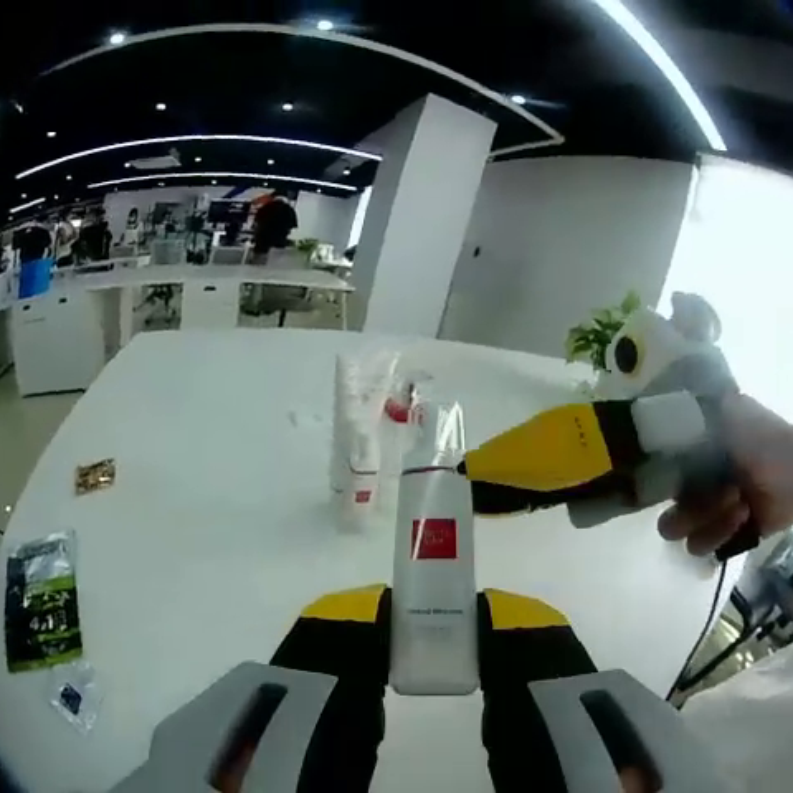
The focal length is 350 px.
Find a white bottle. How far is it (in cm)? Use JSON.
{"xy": [435, 590], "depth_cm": 9.6}
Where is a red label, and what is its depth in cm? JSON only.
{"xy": [432, 532], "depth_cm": 11.0}
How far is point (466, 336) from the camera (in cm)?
342.5
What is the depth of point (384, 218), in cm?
231.1
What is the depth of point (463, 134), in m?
2.039
